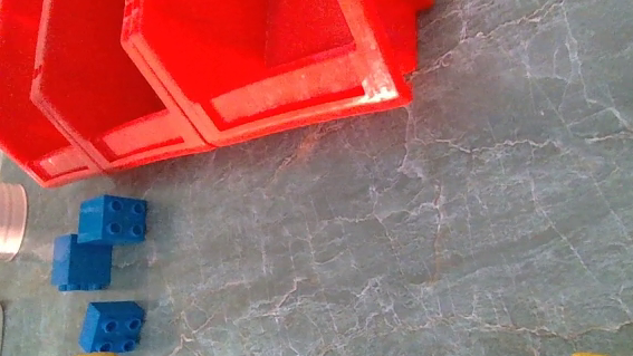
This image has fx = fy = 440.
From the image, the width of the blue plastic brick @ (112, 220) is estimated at 5 cm.
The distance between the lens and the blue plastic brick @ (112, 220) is 31 cm.
